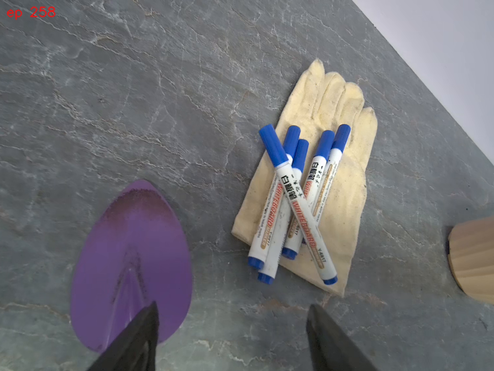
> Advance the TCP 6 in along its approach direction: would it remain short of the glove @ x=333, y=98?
Yes.
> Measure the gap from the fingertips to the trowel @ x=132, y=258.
3 in.
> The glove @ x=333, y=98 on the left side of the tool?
No.
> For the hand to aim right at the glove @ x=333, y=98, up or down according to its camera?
Up.
